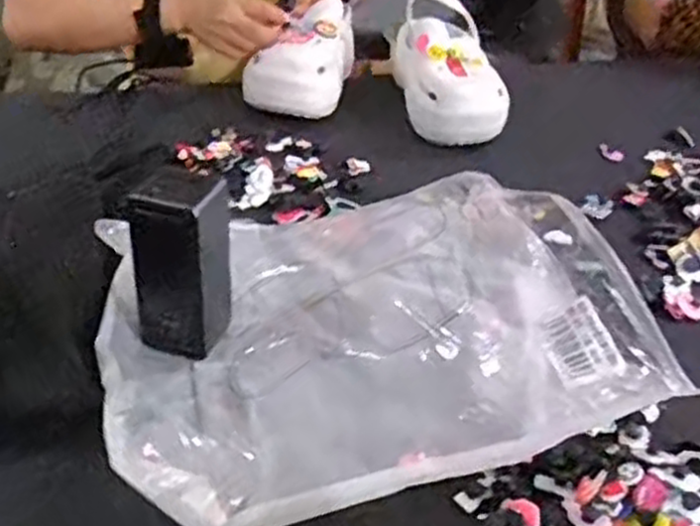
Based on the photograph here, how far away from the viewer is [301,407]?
0.52 m

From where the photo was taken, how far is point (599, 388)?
0.47m

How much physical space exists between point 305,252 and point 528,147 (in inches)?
39.04

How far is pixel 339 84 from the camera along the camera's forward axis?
0.89 meters

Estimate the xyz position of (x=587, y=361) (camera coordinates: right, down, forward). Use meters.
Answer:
(0.145, 0.060, 0.477)

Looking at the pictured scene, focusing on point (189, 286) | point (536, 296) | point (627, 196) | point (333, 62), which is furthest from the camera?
point (333, 62)

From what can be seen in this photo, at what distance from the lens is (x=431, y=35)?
89.0 cm

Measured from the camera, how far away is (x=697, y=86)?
3.950 feet

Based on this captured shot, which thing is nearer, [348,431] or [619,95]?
[348,431]

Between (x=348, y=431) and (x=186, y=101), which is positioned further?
(x=186, y=101)

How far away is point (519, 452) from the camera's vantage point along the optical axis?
46.2cm

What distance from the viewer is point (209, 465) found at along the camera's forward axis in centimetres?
49.3

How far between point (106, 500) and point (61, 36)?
625 millimetres

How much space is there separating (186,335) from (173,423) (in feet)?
0.23

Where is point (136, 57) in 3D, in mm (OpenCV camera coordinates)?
(-261, -251, 947)

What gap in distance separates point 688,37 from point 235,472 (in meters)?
1.06

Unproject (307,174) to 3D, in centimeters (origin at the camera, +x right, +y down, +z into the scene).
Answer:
(-4.3, -9.1, 79.9)

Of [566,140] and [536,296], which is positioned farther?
[566,140]

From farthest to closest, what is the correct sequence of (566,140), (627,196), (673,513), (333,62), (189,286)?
(566,140) > (333,62) > (627,196) > (189,286) > (673,513)

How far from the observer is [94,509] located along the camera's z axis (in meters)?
0.48

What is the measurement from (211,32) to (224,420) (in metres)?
0.53

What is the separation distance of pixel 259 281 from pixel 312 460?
0.593 feet

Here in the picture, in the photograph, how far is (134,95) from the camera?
96.1 cm
